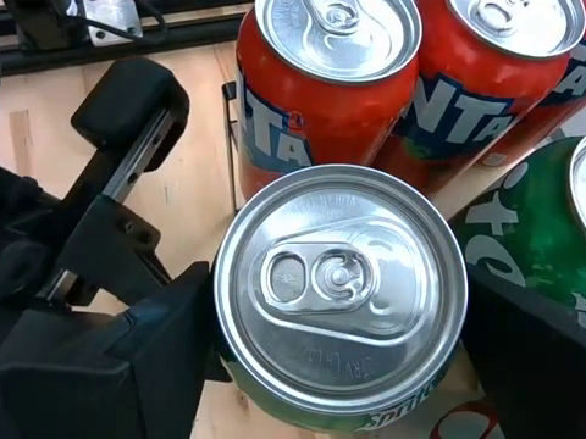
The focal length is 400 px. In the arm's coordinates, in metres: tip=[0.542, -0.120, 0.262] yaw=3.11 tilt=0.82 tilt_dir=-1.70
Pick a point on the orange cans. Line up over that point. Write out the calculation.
Orange cans: pixel (330, 73)
Where the gripper would land: (347, 283)
Error right in the image ~ -0.006 m
Error up in the image ~ 0.059 m
Image right, in the arm's axes = (cos(yaw), sin(yaw)) = (cos(3.11), sin(3.11)) = (-1.000, 0.032)
Image up, in the arm's axes = (-sin(yaw), cos(yaw)) = (-0.032, -1.000)
Move = error right * image right + error up * image up = -0.006 * (-1.000, 0.032) + 0.059 * (-0.032, -1.000) = (0.004, -0.059) m
Goal = tip + move = (0.542, -0.120) + (0.004, -0.059) = (0.546, -0.179) m
Distance to move = sqrt(0.004**2 + (-0.059)**2) = 0.059 m
Already lined up (within 0.02 m)? 0.059 >= 0.02, so no
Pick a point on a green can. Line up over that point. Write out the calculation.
Green can: pixel (341, 293)
Where the gripper would land: (347, 283)
Error right in the image ~ -0.005 m
Error up in the image ~ -0.008 m
Image right, in the arm's axes = (cos(yaw), sin(yaw)) = (cos(3.11), sin(3.11)) = (-1.000, 0.032)
Image up, in the arm's axes = (-sin(yaw), cos(yaw)) = (-0.032, -1.000)
Move = error right * image right + error up * image up = -0.005 * (-1.000, 0.032) + (-0.008) * (-0.032, -1.000) = (0.005, 0.008) m
Goal = tip + move = (0.542, -0.120) + (0.005, 0.008) = (0.547, -0.112) m
Distance to move = sqrt(0.005**2 + 0.008**2) = 0.009 m
Already lined up (within 0.02 m)? 0.009 < 0.02, so yes
